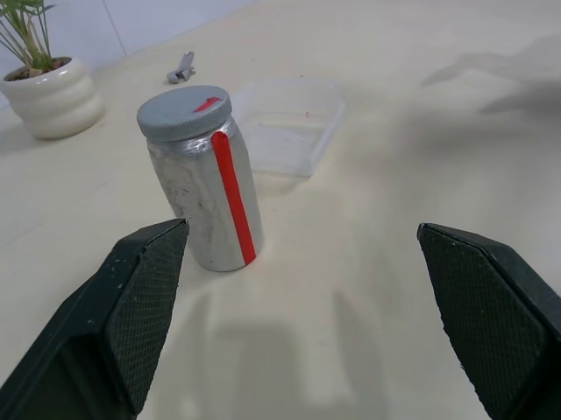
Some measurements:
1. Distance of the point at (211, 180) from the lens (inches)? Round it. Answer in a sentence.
Measured from the camera, the point at (211, 180) is 7 inches away.
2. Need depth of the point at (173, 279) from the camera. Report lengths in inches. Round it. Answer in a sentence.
The distance between the lens and the point at (173, 279) is 3 inches.
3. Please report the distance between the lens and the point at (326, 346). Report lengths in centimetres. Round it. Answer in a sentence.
From where the picture was taken, the point at (326, 346) is about 18 centimetres away.
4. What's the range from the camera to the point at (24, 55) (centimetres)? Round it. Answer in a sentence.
The point at (24, 55) is at a depth of 45 centimetres.
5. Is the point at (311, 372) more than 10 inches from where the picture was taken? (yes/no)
No
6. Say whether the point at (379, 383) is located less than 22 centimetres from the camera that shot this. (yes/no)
Yes
